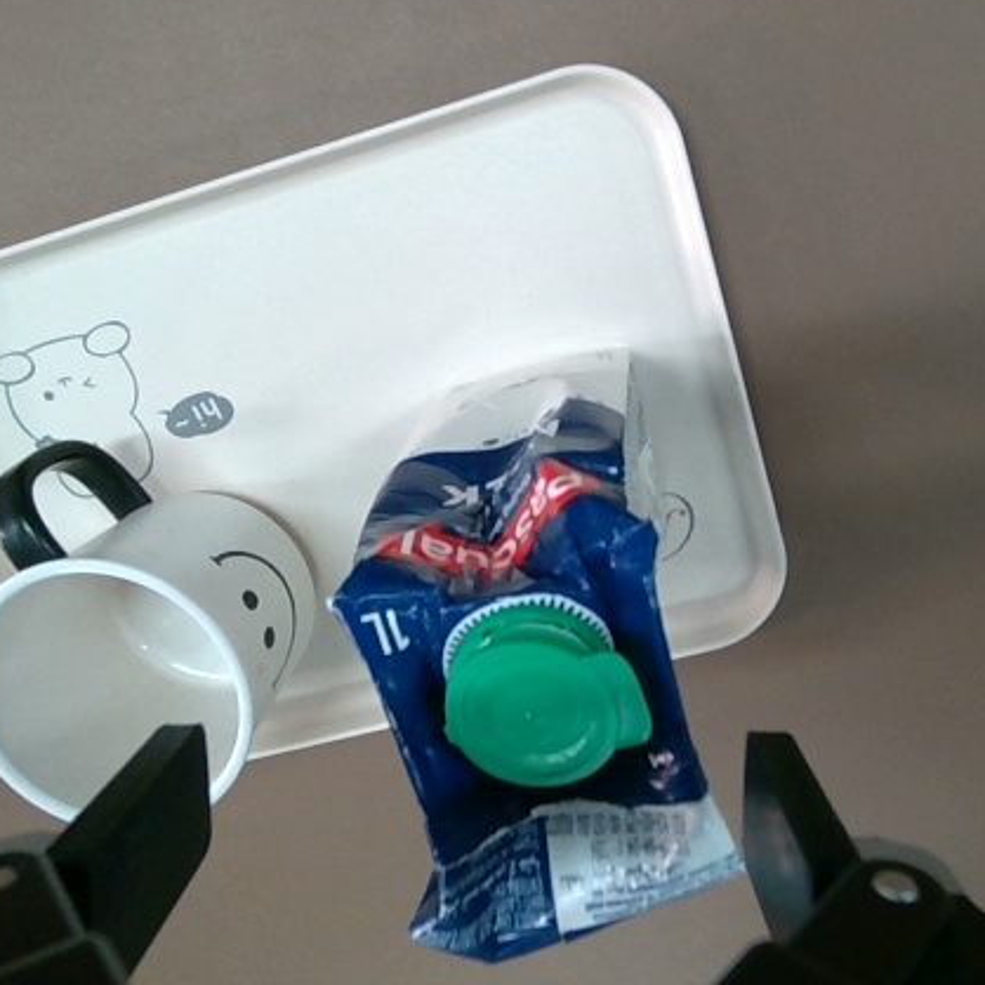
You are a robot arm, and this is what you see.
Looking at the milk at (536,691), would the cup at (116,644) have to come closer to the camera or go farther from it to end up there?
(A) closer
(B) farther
A
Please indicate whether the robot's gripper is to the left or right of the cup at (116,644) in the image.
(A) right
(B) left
A
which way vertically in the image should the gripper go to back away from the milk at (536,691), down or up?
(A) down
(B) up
A
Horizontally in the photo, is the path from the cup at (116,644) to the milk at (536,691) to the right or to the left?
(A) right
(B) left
A
